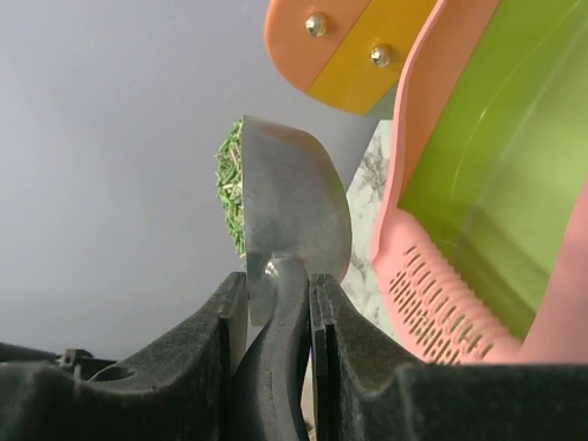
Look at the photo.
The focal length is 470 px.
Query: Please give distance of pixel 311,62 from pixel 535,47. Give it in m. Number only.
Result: 0.217
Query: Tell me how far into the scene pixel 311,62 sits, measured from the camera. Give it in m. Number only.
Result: 0.500
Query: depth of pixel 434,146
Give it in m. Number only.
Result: 0.448
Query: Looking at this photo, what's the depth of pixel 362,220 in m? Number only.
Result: 0.722
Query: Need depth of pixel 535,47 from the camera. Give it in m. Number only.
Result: 0.415
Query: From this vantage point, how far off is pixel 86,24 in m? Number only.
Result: 0.652
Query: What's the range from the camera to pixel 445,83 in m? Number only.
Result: 0.417
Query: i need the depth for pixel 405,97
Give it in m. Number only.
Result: 0.400
